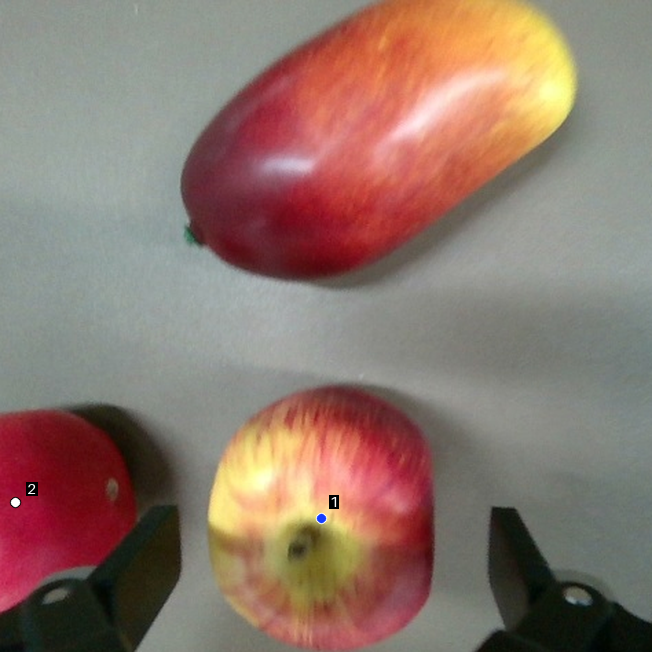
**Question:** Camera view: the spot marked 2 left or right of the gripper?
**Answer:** left

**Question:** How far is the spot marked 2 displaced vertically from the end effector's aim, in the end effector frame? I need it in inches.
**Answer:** 0.6 up

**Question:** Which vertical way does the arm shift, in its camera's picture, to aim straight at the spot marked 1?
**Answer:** up

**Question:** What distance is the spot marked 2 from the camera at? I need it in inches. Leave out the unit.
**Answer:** 6.1

